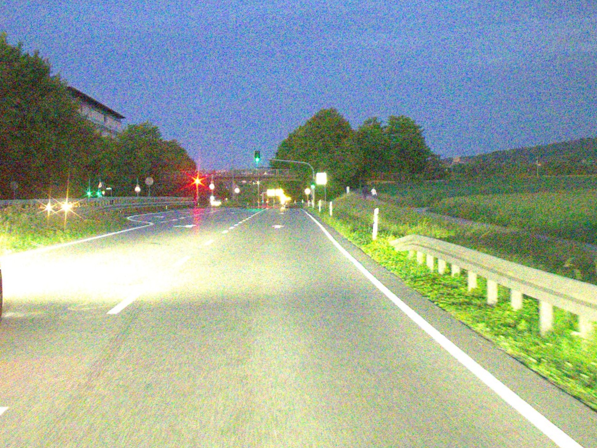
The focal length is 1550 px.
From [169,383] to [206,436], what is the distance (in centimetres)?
265

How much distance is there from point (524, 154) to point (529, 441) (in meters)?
5.64

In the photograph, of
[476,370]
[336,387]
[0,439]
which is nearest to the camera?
[0,439]

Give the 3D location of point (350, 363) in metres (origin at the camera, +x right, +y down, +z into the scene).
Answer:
(0.46, 1.21, 13.64)

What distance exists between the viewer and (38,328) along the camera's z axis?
16.5m

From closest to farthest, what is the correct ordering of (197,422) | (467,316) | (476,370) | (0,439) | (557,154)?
(0,439)
(197,422)
(476,370)
(557,154)
(467,316)

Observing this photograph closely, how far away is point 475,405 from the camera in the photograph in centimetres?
1098

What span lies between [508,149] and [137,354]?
4.01 meters

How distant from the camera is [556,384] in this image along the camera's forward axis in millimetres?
12319

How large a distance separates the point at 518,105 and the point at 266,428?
5869 mm

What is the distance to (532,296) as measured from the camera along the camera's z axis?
18166 mm

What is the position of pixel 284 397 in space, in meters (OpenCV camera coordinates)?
(-0.10, 1.25, 11.24)

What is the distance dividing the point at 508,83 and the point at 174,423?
6.04 metres

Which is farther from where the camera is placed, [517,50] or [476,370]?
[517,50]

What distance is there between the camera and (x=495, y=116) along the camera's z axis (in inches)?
580

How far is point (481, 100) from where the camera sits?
14.6 meters

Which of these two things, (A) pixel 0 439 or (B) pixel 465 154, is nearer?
(A) pixel 0 439

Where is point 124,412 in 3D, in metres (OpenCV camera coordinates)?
(-1.19, 1.28, 10.55)

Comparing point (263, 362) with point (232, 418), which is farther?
point (263, 362)

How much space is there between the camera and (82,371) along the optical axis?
12713 millimetres

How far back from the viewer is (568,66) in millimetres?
14511

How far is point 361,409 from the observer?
35.6 feet

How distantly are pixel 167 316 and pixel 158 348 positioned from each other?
350 cm
